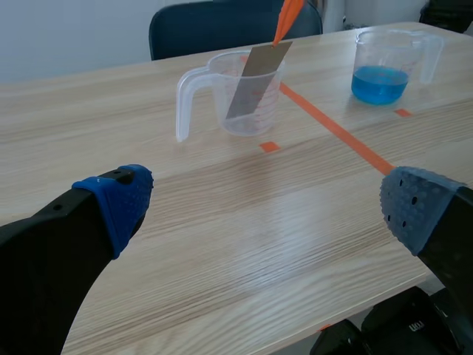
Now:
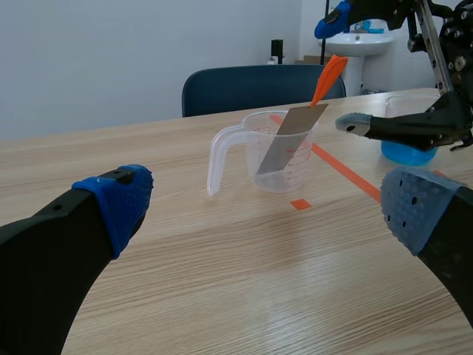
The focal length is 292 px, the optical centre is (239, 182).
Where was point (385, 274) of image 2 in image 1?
[343, 208]
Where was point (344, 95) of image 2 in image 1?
[321, 32]
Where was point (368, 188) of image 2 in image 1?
[335, 129]
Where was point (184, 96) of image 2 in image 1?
[151, 38]
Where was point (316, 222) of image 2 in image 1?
[283, 164]
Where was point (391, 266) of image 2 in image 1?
[349, 201]
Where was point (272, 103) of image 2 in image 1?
[245, 42]
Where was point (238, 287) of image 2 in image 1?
[207, 226]
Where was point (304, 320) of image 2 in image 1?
[267, 252]
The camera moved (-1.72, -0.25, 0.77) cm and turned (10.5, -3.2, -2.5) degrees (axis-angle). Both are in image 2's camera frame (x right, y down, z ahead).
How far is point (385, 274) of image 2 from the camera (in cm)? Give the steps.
Same point in image 1: (343, 208)
Lens distortion: small
With the camera's turn undone = (343, 208) rotated by (-10.5, 3.2, 2.5) degrees = (363, 270)
Disparity in x = 363 - 385 = -22 px
Pixels from centre = 363 - 239 = 124 px
Depth = (focal length * move right - pixels from centre * move ahead) / disparity = (292 * (-1.72) - 124 * 0.77) / (-22) = (-502.24 - 95.48) / (-22) = -597.72 / (-22) = 27.2 cm
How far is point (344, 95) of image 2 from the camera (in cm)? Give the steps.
Same point in image 1: (321, 32)
Lens distortion: small
With the camera's turn undone = (321, 32) rotated by (-10.5, 3.2, 2.5) degrees = (337, 96)
Disparity in x = 337 - 344 = -7 px, too small to triangulate
Depth ≈ 80.2 cm
